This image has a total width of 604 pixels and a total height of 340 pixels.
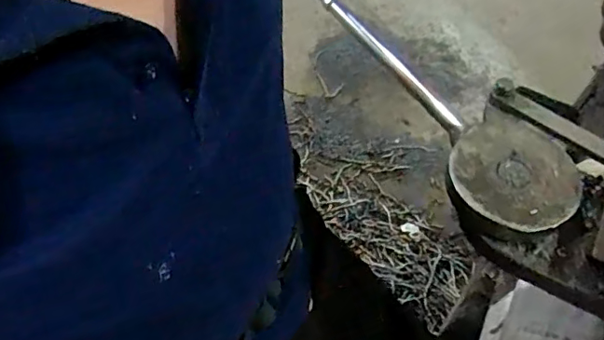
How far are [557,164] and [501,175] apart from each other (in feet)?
0.158

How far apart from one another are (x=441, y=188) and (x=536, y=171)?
1.039 meters

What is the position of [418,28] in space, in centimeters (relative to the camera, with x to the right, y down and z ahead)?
(40.3, -49.3, 181.4)

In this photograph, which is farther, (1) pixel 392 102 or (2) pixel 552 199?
(1) pixel 392 102

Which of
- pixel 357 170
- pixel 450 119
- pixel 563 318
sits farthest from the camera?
pixel 357 170

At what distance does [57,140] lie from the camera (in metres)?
0.198

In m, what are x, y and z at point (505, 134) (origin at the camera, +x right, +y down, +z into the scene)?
(0.171, -0.030, 0.443)

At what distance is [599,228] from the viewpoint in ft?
1.361

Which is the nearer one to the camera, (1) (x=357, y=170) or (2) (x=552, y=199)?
(2) (x=552, y=199)

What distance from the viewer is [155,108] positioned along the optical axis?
0.733 ft

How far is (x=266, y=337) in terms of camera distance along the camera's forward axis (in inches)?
18.54

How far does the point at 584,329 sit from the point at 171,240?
1.369 feet

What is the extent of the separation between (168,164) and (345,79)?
1.446m

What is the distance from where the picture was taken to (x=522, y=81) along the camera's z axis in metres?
1.633

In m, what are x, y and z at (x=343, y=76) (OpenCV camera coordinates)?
(0.131, -0.296, 1.655)

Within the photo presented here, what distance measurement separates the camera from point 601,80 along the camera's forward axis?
0.755 m

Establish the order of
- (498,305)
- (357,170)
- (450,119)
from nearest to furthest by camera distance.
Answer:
(450,119) < (498,305) < (357,170)

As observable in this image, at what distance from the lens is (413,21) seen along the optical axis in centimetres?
183.6

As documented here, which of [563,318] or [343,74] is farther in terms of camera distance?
[343,74]

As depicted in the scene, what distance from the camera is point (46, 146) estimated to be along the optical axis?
0.642 ft

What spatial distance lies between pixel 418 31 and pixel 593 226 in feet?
4.903

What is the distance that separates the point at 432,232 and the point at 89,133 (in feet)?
4.075

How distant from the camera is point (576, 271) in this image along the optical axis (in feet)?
1.348
